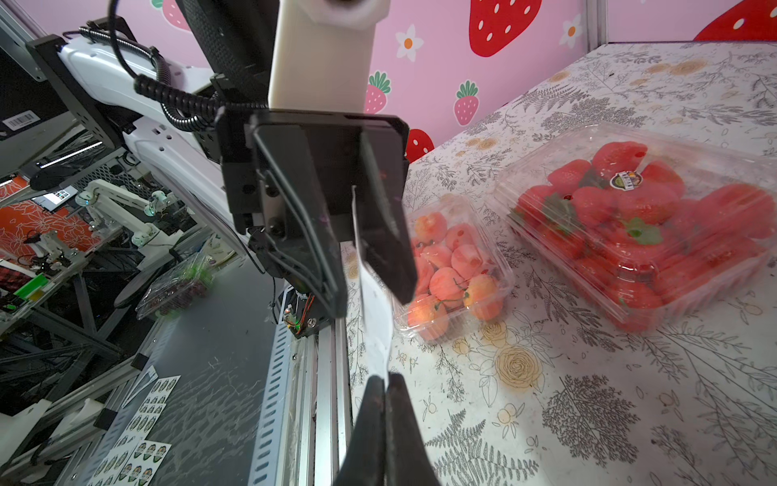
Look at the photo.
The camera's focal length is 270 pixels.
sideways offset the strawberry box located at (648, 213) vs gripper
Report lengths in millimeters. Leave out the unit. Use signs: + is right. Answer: 227
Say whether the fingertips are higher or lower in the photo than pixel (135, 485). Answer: higher
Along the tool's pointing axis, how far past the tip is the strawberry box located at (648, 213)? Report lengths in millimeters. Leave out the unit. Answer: 158
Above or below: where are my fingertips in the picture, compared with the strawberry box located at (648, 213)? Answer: below
